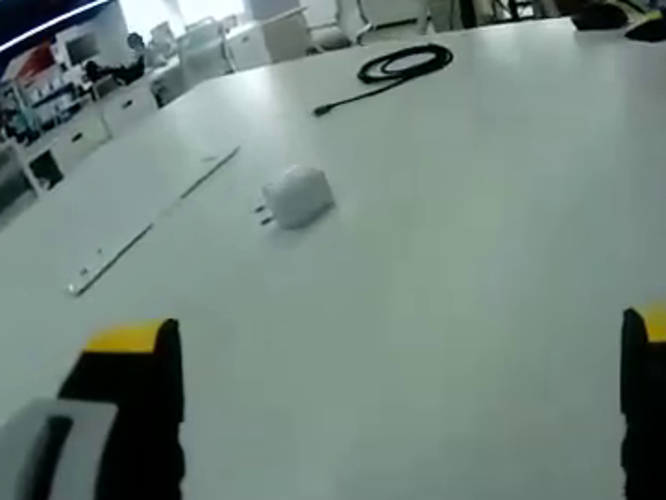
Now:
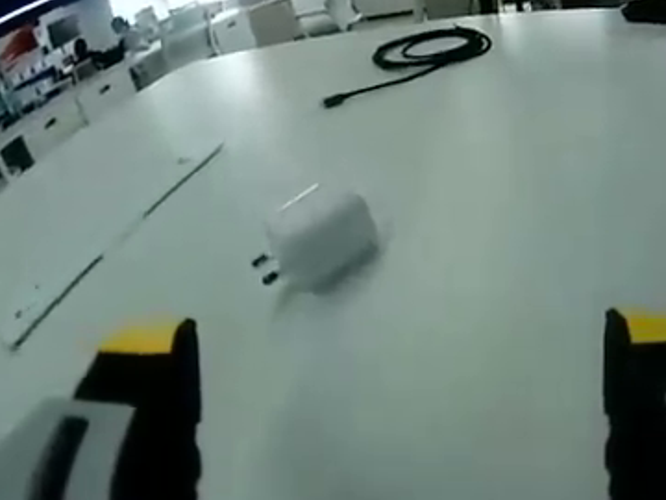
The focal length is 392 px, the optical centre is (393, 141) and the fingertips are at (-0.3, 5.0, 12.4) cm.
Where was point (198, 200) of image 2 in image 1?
[211, 203]
